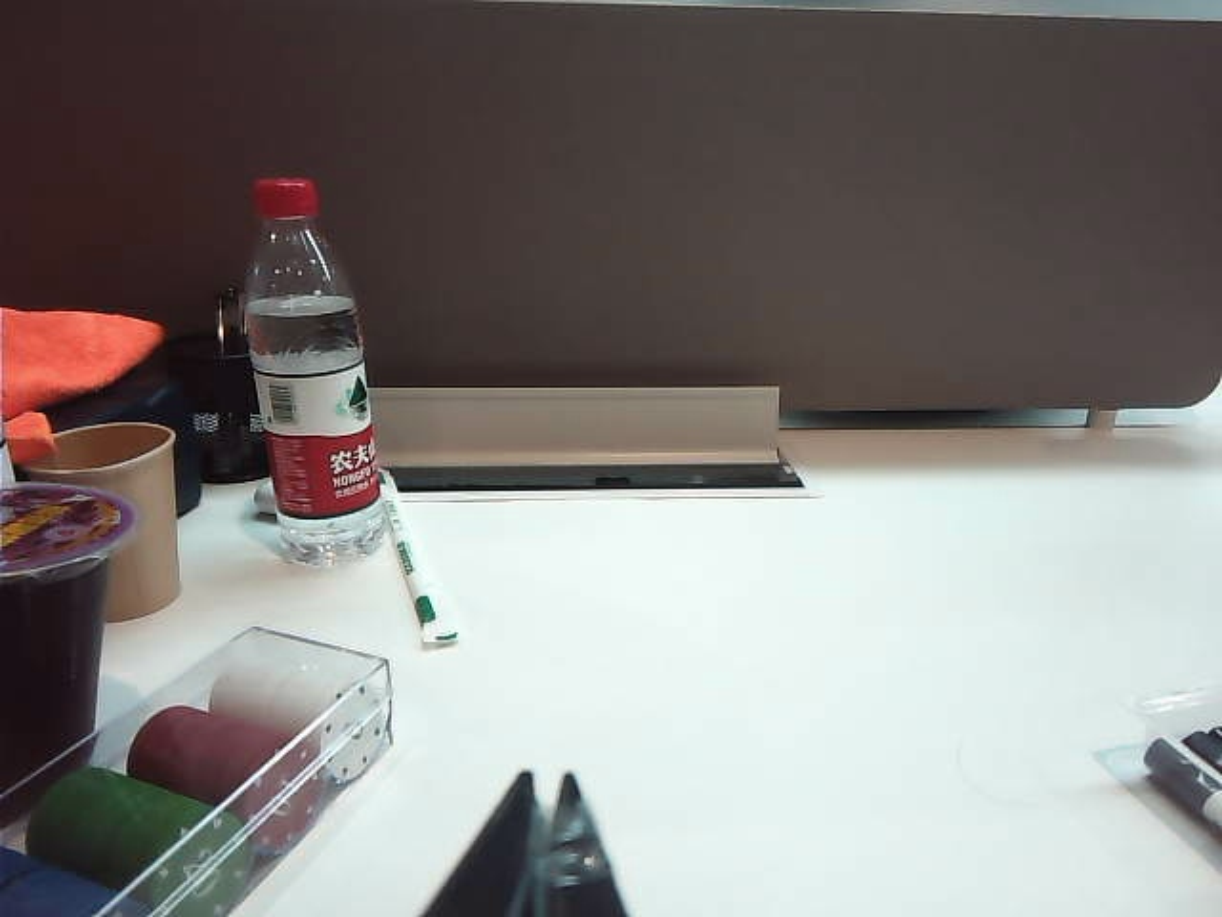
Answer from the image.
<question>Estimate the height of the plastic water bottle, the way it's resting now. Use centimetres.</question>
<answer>22.2cm</answer>
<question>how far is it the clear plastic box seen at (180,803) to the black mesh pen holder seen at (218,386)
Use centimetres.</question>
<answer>43.1cm</answer>
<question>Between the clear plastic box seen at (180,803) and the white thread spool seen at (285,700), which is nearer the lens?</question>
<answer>the clear plastic box</answer>
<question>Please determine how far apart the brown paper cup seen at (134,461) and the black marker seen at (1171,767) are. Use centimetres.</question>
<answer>51.0cm</answer>
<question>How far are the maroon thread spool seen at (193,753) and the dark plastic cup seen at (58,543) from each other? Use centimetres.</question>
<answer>9.2cm</answer>
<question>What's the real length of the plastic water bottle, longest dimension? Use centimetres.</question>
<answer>22.8cm</answer>
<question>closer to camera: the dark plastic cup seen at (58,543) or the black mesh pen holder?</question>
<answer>the dark plastic cup</answer>
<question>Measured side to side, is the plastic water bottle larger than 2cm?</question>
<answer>yes</answer>
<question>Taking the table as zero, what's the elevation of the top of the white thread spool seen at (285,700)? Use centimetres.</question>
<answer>4.1cm</answer>
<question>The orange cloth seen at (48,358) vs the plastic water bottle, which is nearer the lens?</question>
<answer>the plastic water bottle</answer>
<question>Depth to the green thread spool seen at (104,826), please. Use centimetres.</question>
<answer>28.9cm</answer>
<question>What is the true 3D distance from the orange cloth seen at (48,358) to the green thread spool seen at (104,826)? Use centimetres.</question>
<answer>39.5cm</answer>
